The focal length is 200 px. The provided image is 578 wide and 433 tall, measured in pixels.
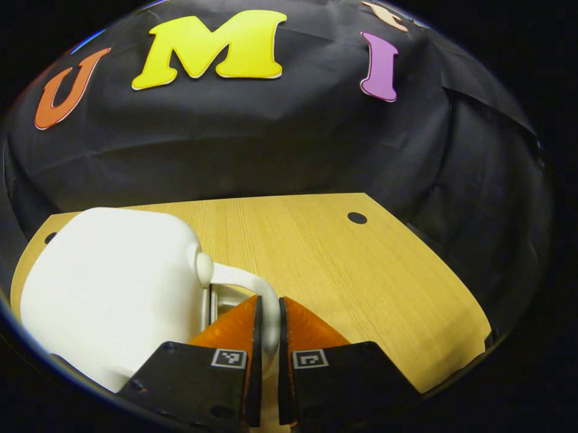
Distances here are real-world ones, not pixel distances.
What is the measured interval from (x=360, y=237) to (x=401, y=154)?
384 mm

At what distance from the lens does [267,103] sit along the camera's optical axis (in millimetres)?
359

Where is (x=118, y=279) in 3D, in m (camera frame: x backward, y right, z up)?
(-0.095, -0.128, -0.054)

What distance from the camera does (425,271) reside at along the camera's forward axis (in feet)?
1.114

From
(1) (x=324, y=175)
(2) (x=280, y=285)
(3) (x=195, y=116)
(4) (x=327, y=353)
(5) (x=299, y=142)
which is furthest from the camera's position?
(1) (x=324, y=175)

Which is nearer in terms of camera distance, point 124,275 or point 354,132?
point 124,275

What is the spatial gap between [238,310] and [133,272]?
8.7 cm

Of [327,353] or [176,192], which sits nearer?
[327,353]

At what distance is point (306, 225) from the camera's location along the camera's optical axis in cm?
43.0

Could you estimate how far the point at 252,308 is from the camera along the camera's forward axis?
0.117 m

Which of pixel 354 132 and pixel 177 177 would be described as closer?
pixel 177 177

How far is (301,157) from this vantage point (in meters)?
0.474

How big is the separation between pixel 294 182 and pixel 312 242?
21.4 cm

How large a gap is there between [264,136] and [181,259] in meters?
0.373

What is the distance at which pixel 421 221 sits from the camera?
64.7cm

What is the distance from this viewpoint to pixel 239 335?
0.272 ft

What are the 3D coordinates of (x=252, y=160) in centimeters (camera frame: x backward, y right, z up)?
(-43.7, -8.5, 15.3)

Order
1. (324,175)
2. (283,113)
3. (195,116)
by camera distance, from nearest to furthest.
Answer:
(195,116), (283,113), (324,175)

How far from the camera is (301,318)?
0.107m

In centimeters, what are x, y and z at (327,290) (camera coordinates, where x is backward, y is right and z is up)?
(-28.3, 6.4, -13.4)

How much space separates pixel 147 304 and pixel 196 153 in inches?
15.10

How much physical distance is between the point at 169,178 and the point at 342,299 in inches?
18.26

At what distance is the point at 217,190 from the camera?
0.456 meters
